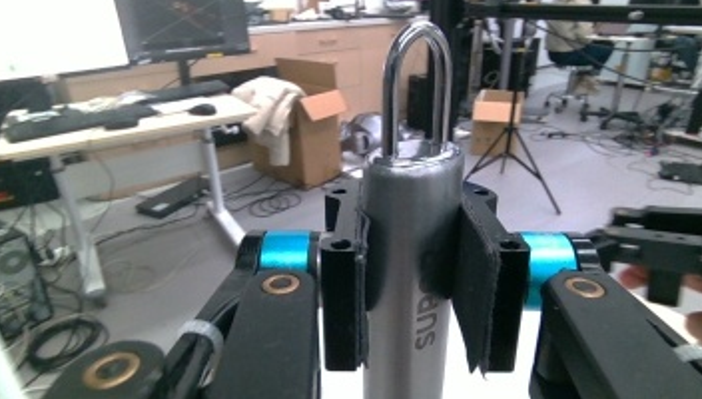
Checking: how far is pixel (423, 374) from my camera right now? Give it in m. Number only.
0.11

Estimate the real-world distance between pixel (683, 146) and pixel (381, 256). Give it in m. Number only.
3.84

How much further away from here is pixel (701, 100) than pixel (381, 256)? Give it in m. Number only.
2.90

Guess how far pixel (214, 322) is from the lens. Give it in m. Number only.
0.07

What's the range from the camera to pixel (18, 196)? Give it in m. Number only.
2.36

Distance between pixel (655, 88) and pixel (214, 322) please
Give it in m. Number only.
5.35

